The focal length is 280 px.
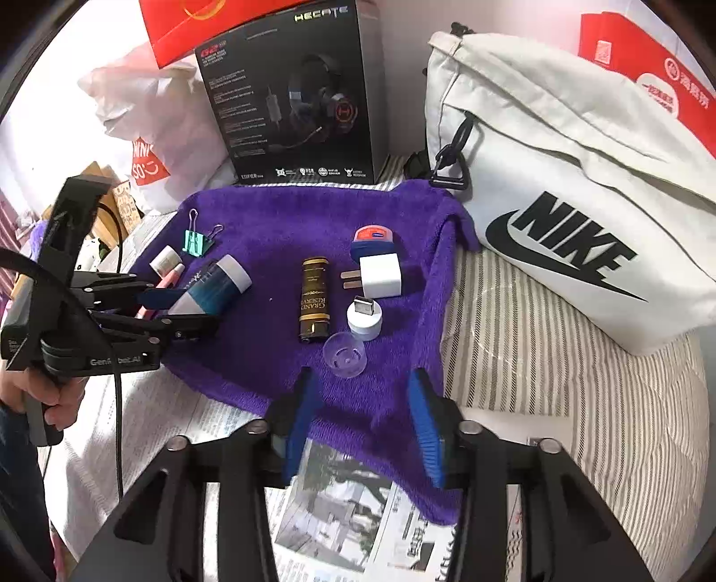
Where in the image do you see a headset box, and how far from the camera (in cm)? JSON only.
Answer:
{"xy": [295, 94], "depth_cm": 23.0}

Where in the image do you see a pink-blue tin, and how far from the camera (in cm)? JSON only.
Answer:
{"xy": [374, 240], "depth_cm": 22.0}

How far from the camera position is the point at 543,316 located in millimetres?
194

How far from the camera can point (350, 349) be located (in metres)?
0.19

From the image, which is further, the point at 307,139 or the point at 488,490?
the point at 307,139

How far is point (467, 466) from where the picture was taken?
0.07m

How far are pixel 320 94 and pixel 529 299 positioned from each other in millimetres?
289

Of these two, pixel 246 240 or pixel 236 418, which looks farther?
pixel 246 240

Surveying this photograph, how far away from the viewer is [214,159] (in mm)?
315

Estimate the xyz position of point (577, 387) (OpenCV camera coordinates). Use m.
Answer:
(0.163, 0.063, 0.156)

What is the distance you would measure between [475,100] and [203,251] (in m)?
0.30

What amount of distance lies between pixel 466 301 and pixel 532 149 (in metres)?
0.13

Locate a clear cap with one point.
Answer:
(344, 354)

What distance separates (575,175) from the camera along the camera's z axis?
5.08 inches

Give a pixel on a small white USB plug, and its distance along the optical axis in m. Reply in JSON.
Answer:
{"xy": [364, 315], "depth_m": 0.179}

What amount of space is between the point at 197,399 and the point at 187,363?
4.3 cm

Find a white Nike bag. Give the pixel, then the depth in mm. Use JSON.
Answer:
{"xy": [572, 188], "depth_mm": 132}

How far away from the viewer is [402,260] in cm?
23.1

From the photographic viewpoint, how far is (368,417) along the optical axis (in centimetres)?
16.3

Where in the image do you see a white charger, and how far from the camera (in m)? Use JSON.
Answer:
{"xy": [380, 275], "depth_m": 0.194}

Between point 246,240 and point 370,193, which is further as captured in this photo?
point 246,240

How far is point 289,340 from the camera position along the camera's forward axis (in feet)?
0.66

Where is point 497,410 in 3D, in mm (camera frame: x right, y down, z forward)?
(88, 70, 156)
